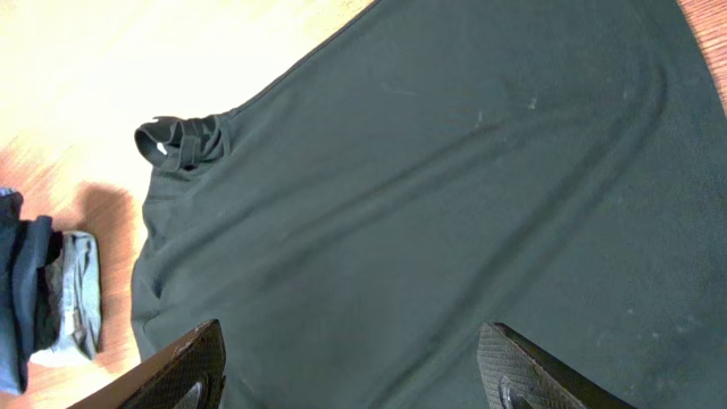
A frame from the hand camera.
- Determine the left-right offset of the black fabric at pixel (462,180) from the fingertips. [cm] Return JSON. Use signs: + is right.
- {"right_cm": 8.2}
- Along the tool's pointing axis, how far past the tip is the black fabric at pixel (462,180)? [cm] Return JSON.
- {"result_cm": 21.0}
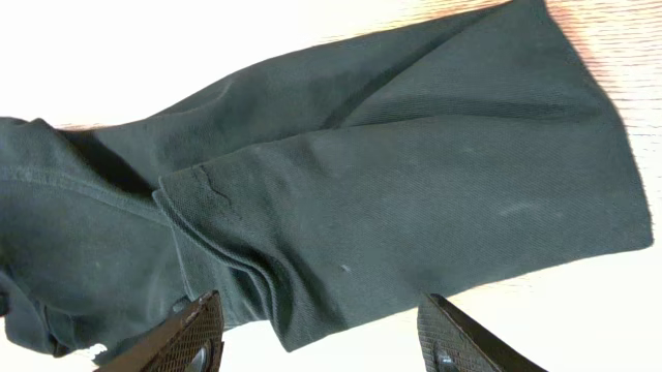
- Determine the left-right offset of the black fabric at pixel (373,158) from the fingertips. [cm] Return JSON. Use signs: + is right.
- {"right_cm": 2.4}
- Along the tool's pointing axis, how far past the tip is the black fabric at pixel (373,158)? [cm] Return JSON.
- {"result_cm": 9.5}
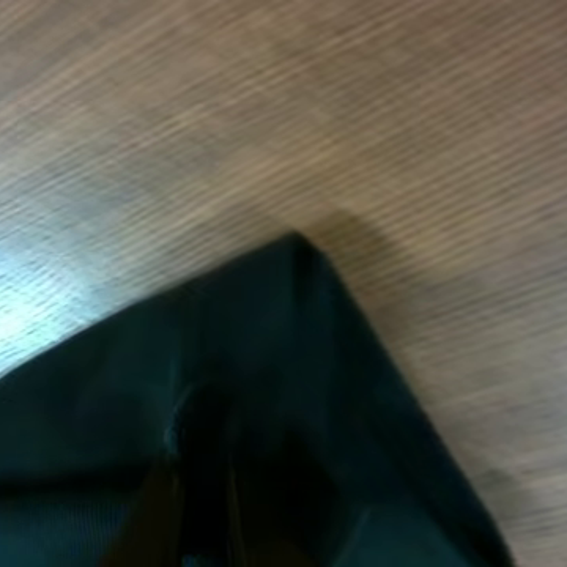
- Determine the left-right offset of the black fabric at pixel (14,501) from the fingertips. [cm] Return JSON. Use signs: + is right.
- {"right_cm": -6.5}
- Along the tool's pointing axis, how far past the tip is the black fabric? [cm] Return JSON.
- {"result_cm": 4.8}
